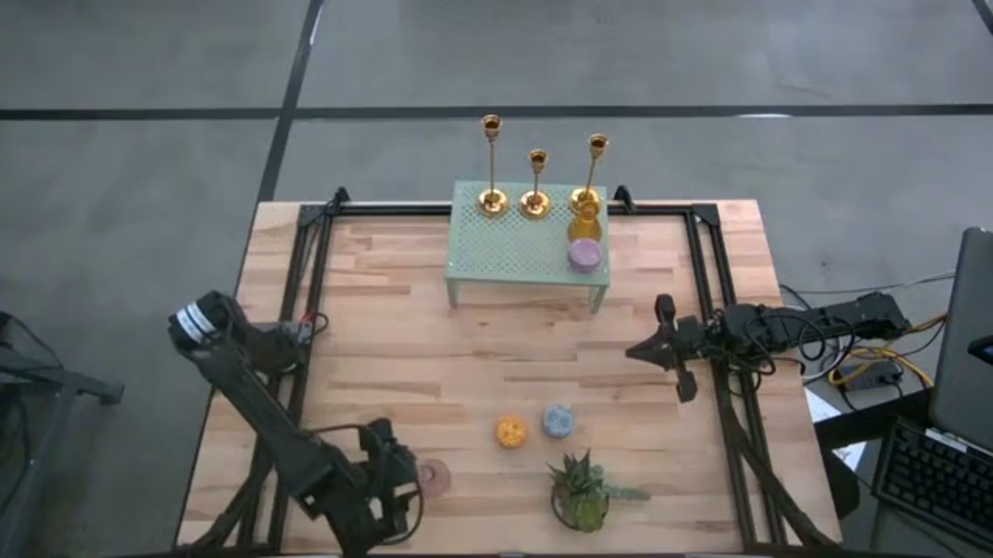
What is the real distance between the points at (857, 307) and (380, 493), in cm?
85.4
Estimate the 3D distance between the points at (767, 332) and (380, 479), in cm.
66.9
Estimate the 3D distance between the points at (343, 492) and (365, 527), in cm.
5.6
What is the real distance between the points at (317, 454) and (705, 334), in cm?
64.8
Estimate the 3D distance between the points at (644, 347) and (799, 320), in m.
0.27
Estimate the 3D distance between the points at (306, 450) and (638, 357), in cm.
56.2
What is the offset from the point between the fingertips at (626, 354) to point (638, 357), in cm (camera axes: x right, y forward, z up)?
2.0, -1.0, -0.4
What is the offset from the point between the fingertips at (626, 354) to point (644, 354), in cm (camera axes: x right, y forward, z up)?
2.9, -1.6, 0.2
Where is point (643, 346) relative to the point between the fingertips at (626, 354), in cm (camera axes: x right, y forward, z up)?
2.8, -1.0, 1.5
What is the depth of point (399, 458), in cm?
75.4
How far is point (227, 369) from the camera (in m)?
0.63
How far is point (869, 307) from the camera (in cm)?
85.2
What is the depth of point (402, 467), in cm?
74.7
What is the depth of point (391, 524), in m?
0.75
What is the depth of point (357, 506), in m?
0.68
